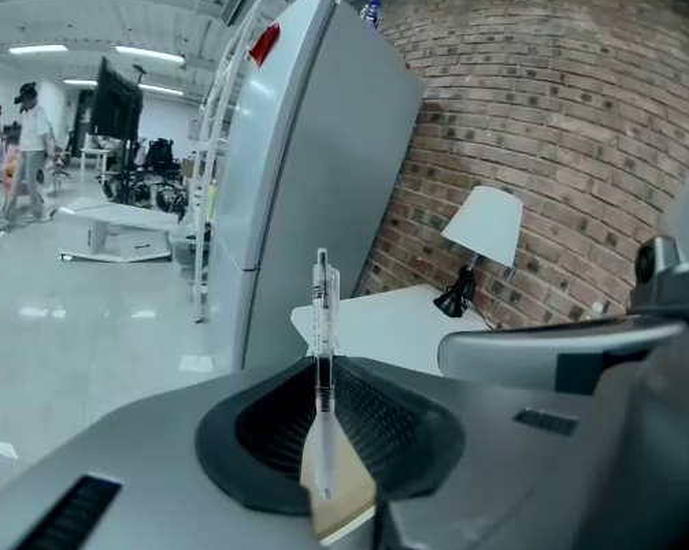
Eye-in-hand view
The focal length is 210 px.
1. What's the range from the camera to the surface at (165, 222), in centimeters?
133.8 centimeters
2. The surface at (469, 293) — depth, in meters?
0.574 meters
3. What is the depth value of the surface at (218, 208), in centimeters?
71.7 centimeters
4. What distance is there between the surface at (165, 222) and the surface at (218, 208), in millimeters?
1190 millimeters
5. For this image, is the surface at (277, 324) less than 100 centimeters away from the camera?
yep
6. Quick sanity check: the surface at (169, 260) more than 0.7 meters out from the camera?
yep
